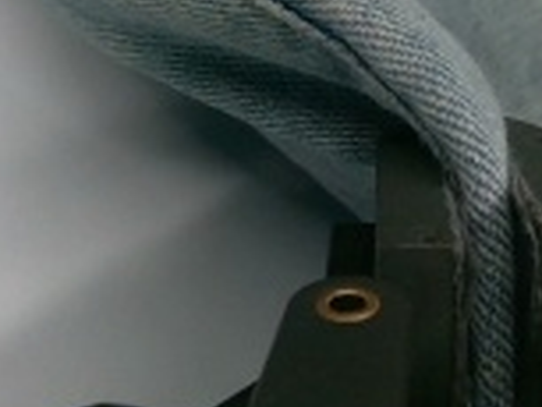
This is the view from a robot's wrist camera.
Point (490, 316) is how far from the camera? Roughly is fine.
Approx. 9 cm.
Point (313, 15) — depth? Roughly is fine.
Approx. 10 cm.
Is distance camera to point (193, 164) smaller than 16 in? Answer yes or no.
Yes.
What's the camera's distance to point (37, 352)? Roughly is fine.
Approx. 15 cm.
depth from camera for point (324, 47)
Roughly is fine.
Approx. 10 cm.
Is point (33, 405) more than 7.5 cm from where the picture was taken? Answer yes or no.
Yes.
